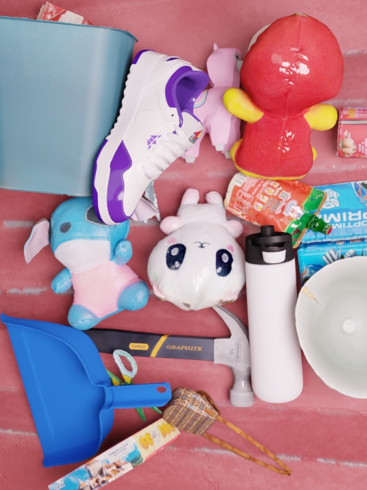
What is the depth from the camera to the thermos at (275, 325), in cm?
80.2
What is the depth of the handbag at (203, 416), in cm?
85.9
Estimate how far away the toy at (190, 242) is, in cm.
86.8
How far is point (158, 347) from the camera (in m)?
0.898
